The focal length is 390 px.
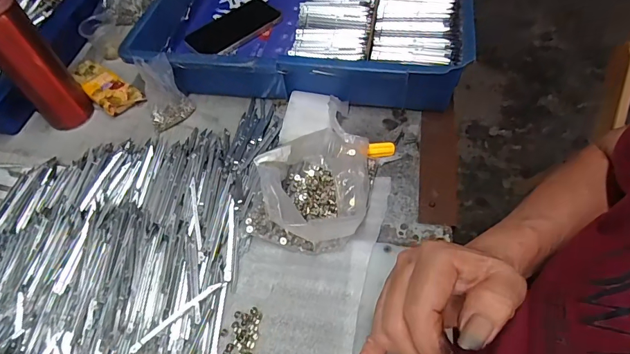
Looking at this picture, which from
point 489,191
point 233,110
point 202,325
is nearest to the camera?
point 202,325

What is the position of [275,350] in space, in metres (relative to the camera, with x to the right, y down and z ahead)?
(-0.035, 0.155, 0.345)

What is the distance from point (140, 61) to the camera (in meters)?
0.462

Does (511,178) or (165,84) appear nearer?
(165,84)

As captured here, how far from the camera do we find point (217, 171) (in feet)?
1.406

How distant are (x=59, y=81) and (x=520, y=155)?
3.879ft

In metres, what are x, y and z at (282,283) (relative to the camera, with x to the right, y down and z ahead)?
(-0.031, 0.103, 0.377)

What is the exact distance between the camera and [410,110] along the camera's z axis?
0.483 m

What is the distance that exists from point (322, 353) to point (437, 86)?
303mm

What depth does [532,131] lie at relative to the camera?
1.175m

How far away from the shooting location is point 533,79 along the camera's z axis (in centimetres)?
131.8

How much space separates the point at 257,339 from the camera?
0.351 m

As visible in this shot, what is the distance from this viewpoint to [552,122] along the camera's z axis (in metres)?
1.163

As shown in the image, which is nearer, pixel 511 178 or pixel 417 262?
pixel 417 262

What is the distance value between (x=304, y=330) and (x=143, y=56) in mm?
363

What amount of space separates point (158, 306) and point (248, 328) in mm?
84

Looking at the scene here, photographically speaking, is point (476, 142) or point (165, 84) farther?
point (476, 142)

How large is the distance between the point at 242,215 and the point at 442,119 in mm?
268

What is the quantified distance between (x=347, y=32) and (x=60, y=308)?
434mm

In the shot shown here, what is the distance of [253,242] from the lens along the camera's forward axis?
0.402 meters

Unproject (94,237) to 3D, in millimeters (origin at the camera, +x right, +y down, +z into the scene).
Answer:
(-211, 58, 370)

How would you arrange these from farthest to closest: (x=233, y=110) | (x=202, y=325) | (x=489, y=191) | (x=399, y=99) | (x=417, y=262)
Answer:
(x=489, y=191) > (x=233, y=110) > (x=399, y=99) > (x=202, y=325) > (x=417, y=262)

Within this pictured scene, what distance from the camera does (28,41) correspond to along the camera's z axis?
42.6 cm
